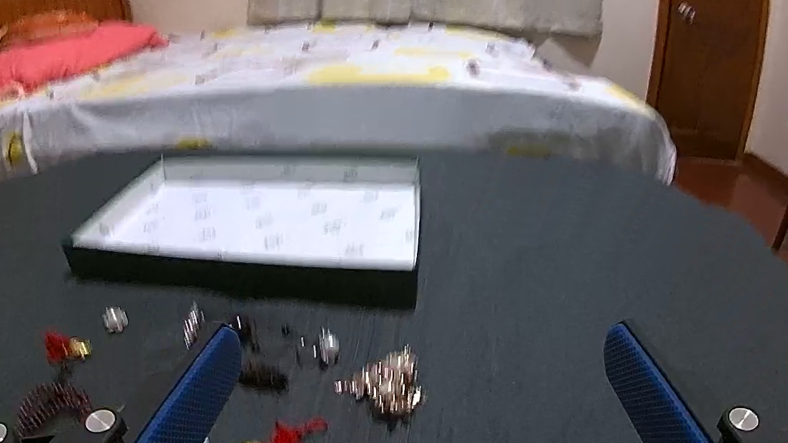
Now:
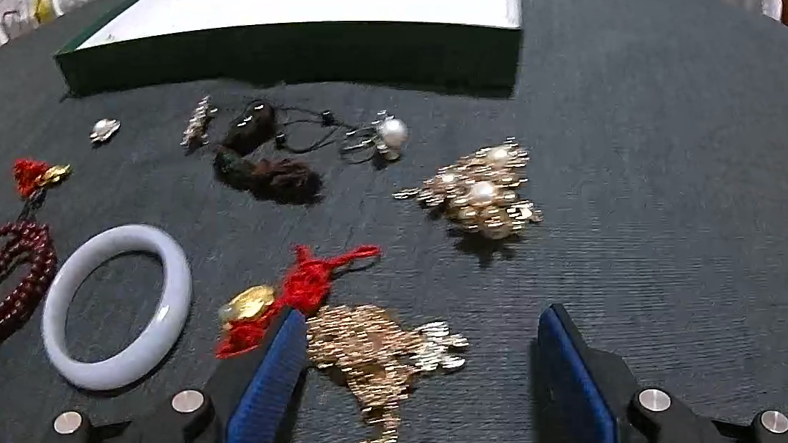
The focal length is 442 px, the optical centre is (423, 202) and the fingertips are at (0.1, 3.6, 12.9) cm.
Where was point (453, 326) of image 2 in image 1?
out of view
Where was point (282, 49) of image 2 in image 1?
[248, 274]
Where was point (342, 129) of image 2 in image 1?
[296, 340]
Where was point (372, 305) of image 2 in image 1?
out of view
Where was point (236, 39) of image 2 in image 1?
[216, 266]
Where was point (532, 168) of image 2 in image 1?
[425, 365]
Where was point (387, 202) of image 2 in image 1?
[330, 391]
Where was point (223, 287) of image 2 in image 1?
[230, 442]
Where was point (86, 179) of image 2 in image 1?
[108, 360]
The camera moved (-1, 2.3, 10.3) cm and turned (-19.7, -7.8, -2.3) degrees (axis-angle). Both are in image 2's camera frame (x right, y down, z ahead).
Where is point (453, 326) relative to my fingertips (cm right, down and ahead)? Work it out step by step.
Same point in image 1: out of view, so can't triangulate
Estimated depth ≈ 13.2 cm
Right of the camera = (x - centre x) × depth / focal length = (453 - 423) × 13.2 / 442 = 0.9 cm
Down from the camera = (y - centre y) × depth / focal length = (326 - 202) × 13.2 / 442 = 3.7 cm
From the fingertips = (right, down, depth) - fingertips = (0.9, 3.7, 13.2) - (0.1, 3.6, 12.9) = (0.8, 0.1, 0.3) cm
If I closed now, would that point be between the fingertips? yes
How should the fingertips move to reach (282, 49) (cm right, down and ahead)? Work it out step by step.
Same point in image 1: (248, 274)
Lens distortion: too large to triangulate
Estimated depth ≈ 21.7 cm
Right of the camera ≈ -7.6 cm
Down from the camera ≈ -8.2 cm
From the fingertips = (right, down, depth) - fingertips = (-7.6, -8.2, 21.7) - (0.1, 3.6, 12.9) = (-7.7, -11.8, 8.8) cm
If I closed now, would that point be between the fingertips? no
